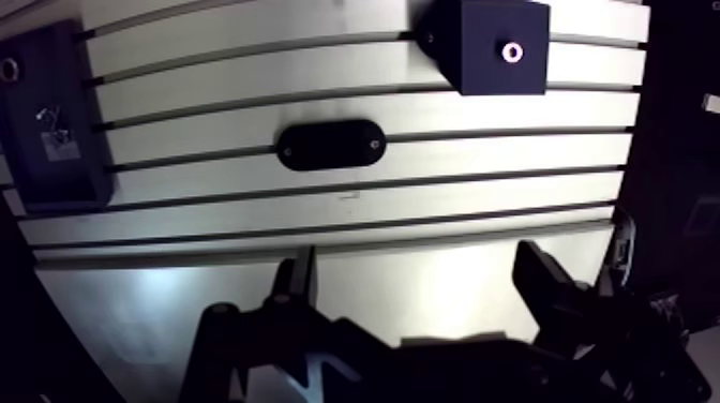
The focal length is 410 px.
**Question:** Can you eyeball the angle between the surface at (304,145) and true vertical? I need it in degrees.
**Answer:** 75°

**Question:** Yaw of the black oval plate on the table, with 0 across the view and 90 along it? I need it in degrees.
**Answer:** 4°

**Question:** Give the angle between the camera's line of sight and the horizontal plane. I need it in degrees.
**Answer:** 60°

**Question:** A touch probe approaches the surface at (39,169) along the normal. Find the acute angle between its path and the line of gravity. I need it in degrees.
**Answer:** 1°

